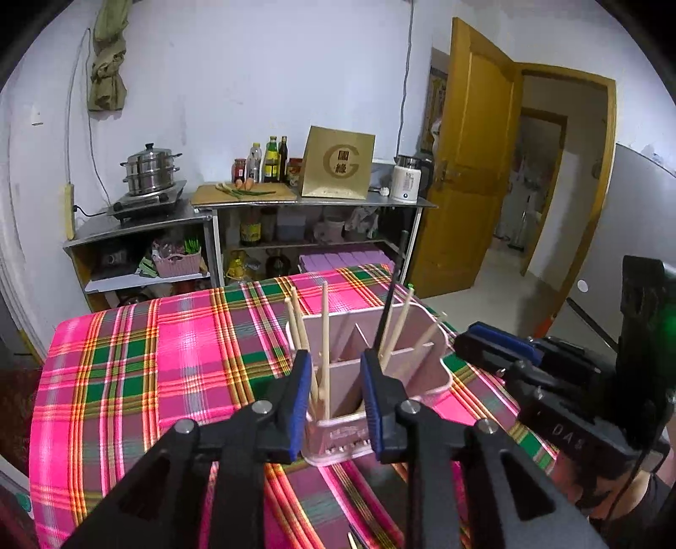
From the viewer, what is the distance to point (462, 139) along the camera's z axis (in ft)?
3.921

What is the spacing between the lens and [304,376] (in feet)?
0.341

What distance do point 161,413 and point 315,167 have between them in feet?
3.333

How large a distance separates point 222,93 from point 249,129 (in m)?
0.274

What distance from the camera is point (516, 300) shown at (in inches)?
78.31

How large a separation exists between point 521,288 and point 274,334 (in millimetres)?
2759

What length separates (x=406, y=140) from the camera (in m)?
1.487

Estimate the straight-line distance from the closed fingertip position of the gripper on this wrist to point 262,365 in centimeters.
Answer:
25.6

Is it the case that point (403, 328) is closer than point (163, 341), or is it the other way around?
point (403, 328)

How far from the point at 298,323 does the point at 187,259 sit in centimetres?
99.3

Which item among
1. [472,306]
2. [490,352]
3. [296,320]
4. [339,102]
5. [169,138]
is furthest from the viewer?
[472,306]

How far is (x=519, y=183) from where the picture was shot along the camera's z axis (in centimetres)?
279.1

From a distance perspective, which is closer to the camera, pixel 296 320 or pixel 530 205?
pixel 296 320

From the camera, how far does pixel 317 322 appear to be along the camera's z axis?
0.807 feet

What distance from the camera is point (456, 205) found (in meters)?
1.448

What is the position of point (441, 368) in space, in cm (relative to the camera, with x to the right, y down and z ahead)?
(11.0, 8.1, 24.4)

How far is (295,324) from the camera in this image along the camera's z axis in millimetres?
177

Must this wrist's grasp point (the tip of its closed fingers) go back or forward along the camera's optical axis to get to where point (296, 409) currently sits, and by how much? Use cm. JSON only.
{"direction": "back", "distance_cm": 4.8}

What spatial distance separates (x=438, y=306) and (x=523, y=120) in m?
3.009

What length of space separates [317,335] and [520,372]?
18.3 cm

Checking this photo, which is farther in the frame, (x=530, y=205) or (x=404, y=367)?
(x=530, y=205)

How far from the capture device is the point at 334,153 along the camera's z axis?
3.172 ft

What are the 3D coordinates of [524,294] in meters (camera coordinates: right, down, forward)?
(1.907, 0.050, 2.102)

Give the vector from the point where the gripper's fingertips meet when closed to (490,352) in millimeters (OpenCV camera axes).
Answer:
(95, 3, 3)

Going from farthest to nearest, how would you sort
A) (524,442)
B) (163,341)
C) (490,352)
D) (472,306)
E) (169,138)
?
(472,306), (169,138), (163,341), (524,442), (490,352)

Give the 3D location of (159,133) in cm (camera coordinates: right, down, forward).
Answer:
(-91.9, -82.6, 94.9)

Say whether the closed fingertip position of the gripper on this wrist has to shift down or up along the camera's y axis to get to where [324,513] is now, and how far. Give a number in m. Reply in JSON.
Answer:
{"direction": "down", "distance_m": 0.193}
